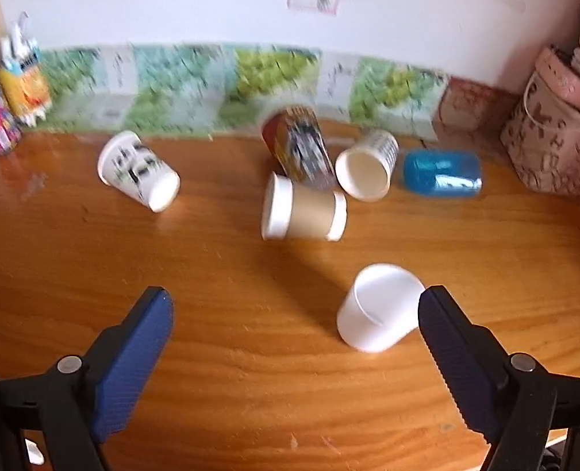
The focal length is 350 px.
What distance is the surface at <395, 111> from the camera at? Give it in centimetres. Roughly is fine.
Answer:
roughly 58 centimetres
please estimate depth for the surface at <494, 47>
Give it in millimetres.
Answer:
roughly 454 millimetres
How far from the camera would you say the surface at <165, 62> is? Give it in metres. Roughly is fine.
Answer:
roughly 0.50 metres
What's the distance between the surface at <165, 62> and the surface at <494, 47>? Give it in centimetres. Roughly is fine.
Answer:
roughly 55 centimetres
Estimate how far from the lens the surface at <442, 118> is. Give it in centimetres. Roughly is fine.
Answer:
roughly 58 centimetres
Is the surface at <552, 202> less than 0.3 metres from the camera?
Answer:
no
